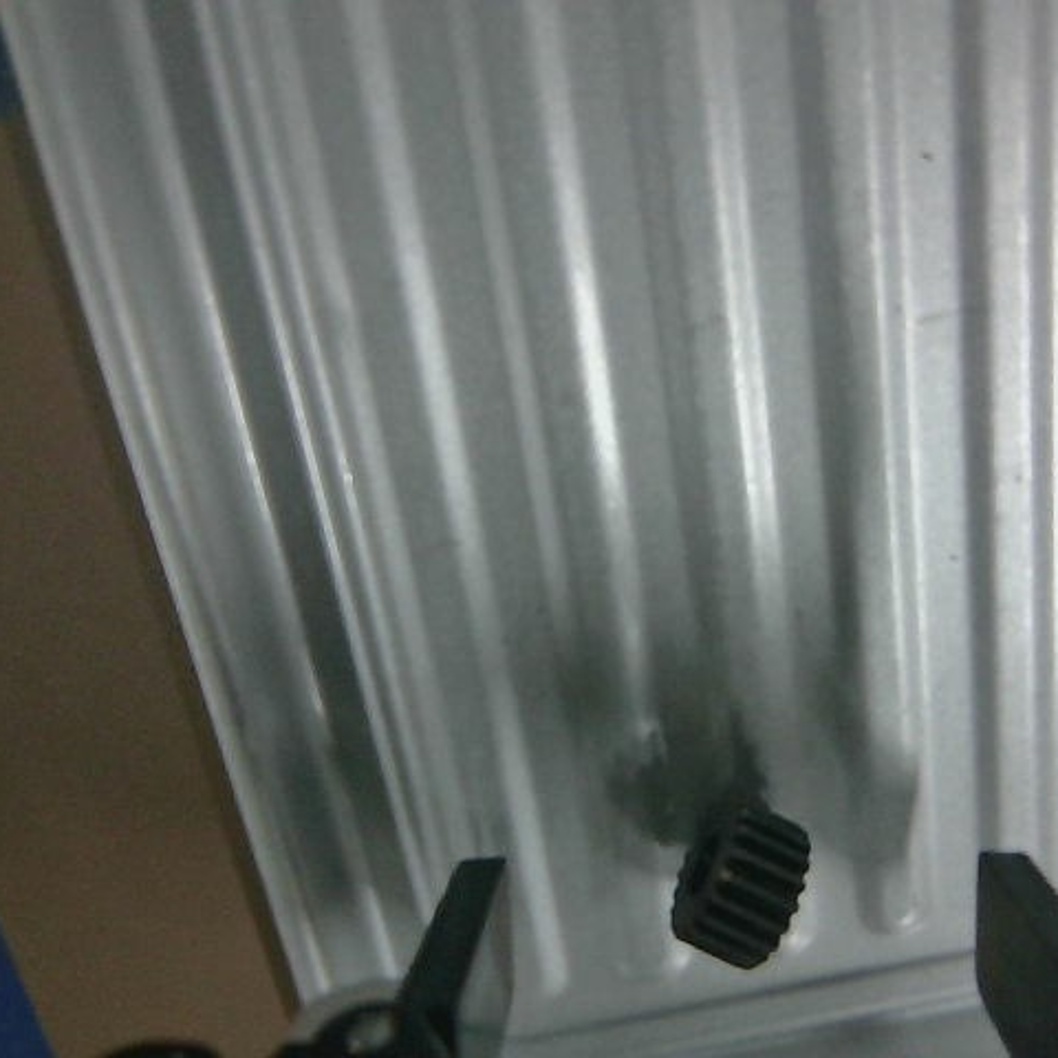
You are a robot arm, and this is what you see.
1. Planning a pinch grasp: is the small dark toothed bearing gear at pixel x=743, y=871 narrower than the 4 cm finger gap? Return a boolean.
true
